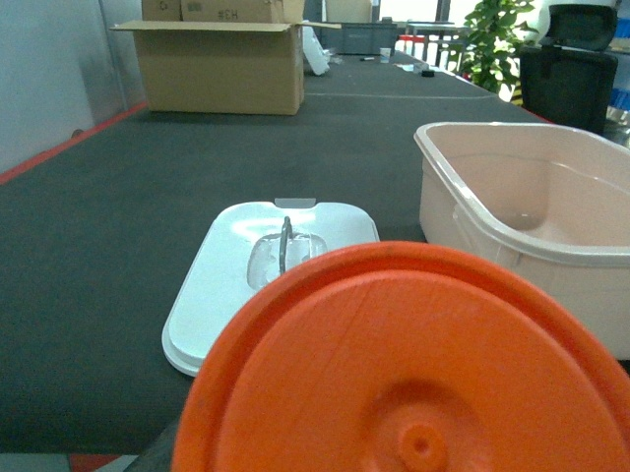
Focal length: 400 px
The spot at (85, 348) is how far from the camera? Round it. 38 cm
Which is further into the scene, the spot at (535, 163) or the spot at (151, 411)? The spot at (535, 163)
Farther one, the spot at (278, 398) or the spot at (27, 240)? The spot at (27, 240)
When you look at this photo, can you tell me which of the two, the spot at (338, 393) or the spot at (105, 49), is positioned farther away from the camera that took it? The spot at (105, 49)
How distant is the spot at (535, 163) from the spot at (85, 348)? Round it. 59 cm
Distance between the spot at (151, 411) and the spot at (105, 49) please
Round it. 117 cm
